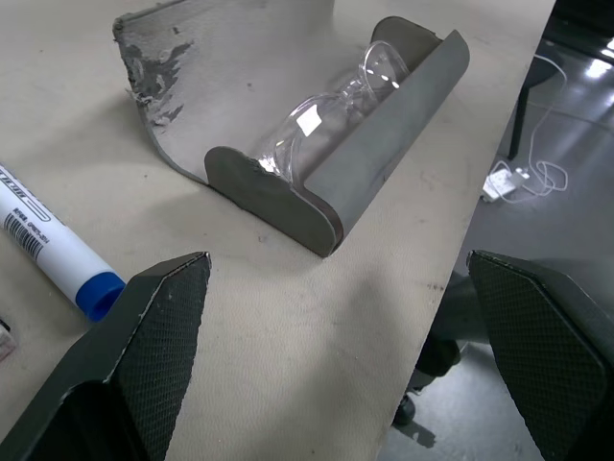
Query: Need depth of point (460, 110) from the camera. In centimeters, please. Round it. Format: JSON
Result: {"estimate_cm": 20}
Query: between point (92, 179) and point (242, 113) which is further from camera
Format: JSON
Result: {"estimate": "point (242, 113)"}
Query: How far away from the viewer does point (338, 43) sit (centimeters)? Round it. Format: JSON
Result: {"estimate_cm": 21}
